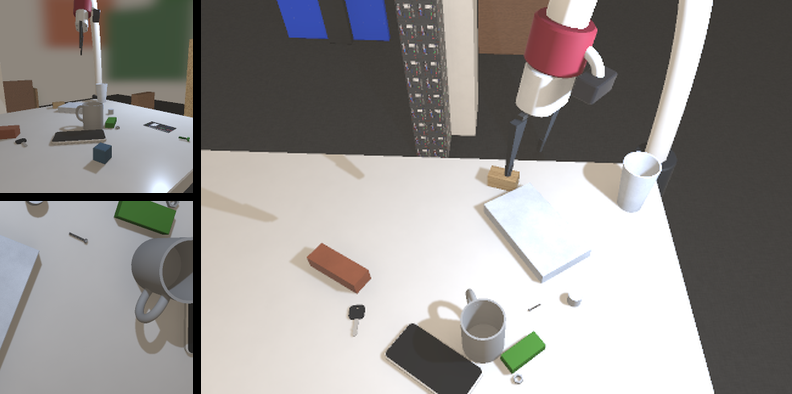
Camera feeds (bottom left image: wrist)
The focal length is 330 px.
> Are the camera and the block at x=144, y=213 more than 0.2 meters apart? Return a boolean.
True
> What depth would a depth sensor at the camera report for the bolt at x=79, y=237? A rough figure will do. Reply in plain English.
0.38 meters or so.
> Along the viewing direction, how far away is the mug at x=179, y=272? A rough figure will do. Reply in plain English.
0.42 meters.
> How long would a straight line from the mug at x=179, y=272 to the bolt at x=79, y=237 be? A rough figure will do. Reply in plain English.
Around 0.13 meters.
